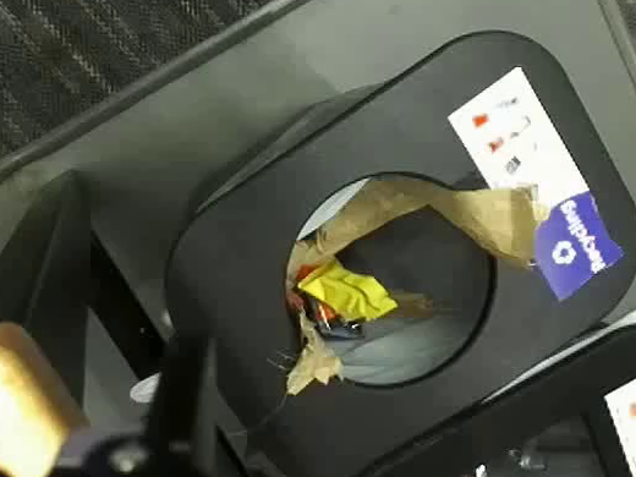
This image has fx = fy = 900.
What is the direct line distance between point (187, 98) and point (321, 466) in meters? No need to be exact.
0.7 metres.
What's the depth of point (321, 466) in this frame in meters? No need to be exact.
0.8 metres.
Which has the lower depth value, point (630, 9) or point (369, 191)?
Point (369, 191).
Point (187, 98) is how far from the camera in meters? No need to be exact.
1.3 metres.
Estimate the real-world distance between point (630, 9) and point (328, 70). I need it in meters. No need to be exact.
0.5 metres.
